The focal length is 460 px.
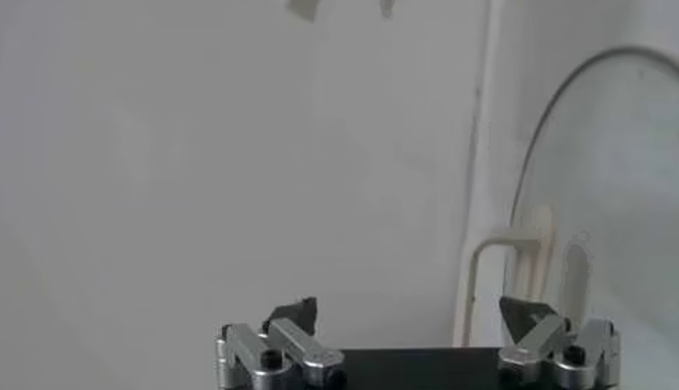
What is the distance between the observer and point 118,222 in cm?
71.7

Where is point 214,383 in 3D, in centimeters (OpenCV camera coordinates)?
(-19.8, 30.3, 74.9)

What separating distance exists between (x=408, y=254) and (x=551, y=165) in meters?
0.375

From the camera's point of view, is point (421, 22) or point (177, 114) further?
point (177, 114)

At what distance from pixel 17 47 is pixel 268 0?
1.191 ft

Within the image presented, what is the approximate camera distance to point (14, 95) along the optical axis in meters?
0.697

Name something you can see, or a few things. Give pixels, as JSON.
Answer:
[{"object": "glass lid", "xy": [658, 217]}]

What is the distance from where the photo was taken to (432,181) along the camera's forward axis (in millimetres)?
640

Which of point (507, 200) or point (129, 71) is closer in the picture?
point (507, 200)

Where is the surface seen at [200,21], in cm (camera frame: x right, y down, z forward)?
(-18.8, -23.7, 64.5)

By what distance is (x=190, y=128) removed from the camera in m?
0.676

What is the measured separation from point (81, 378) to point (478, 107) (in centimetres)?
75.9

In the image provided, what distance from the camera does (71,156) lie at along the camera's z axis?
70.6cm

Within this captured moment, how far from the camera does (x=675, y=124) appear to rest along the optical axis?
180mm

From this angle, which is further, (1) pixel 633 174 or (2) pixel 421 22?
(2) pixel 421 22

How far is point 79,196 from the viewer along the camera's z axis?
717 mm

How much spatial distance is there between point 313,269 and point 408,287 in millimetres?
146

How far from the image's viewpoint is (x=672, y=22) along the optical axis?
18.8 cm
